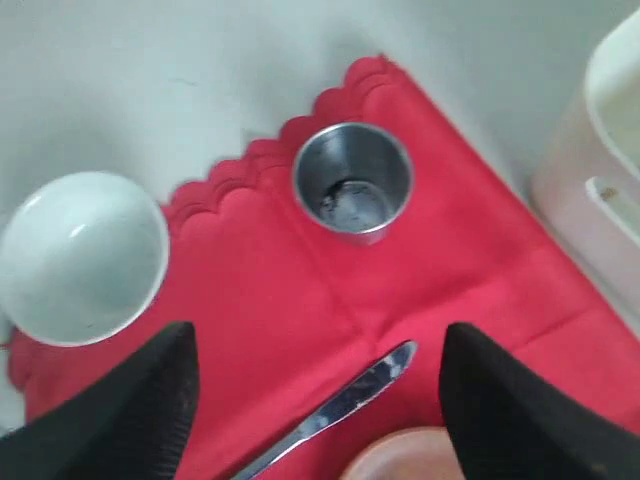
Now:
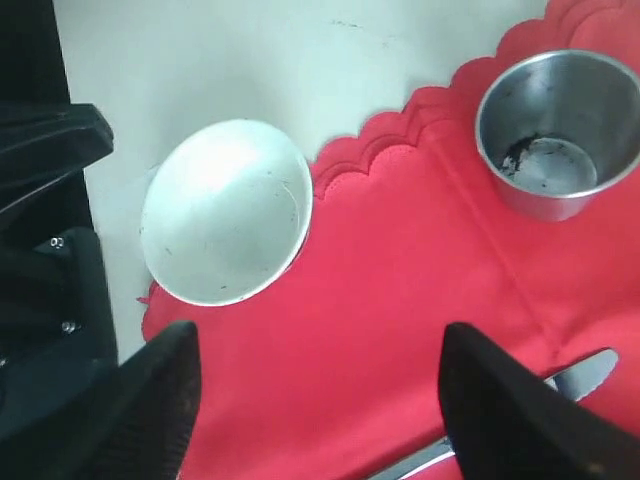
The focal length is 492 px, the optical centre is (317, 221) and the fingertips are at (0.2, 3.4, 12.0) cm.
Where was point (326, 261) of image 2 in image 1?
[187, 291]
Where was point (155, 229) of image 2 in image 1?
[13, 276]
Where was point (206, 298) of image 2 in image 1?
[73, 338]
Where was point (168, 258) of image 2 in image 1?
[28, 303]
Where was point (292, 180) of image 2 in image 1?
[146, 223]
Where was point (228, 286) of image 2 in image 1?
[94, 324]
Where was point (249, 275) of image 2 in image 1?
[114, 312]
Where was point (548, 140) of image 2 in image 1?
[354, 183]
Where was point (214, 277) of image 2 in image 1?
[79, 317]
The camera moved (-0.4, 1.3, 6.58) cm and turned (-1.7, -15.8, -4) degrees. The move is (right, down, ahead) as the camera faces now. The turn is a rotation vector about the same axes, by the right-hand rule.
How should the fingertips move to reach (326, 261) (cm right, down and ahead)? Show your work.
Same point in image 1: (187, 291)
Lens distortion: small
Without the rotation = (187, 291) rotated by (1.7, 15.8, 4) degrees = (322, 270)
Disparity in y = 270 − 261 = 9 px, too small to triangulate
Estimated depth ≈ 34.0 cm
Right of the camera = (x − centre x) × depth / focal length = (326 − 317) × 34.0 / 492 = 0.6 cm
Down from the camera = (y − centre y) × depth / focal length = (261 − 221) × 34.0 / 492 = 2.8 cm
Offset = (right, down, depth) − fingertips = (0.6, 2.8, 34.0) − (0.2, 3.4, 12.0) = (0.4, -0.6, 22.0) cm
Between the fingers? no
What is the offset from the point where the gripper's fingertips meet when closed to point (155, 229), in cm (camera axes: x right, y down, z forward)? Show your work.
Same point in image 1: (13, 276)
Lens distortion: small, but the shift is too small to rely on once the turn is undone
Estimated depth ≈ 34.0 cm
Right of the camera = (x − centre x) × depth / focal length = (155 − 317) × 34.0 / 492 = -11.2 cm
Down from the camera = (y − centre y) × depth / focal length = (229 − 221) × 34.0 / 492 = 0.6 cm
Offset = (right, down, depth) − fingertips = (-11.2, 0.6, 34.0) − (0.2, 3.4, 12.0) = (-11.4, -2.8, 22.0) cm
Between the fingers? no
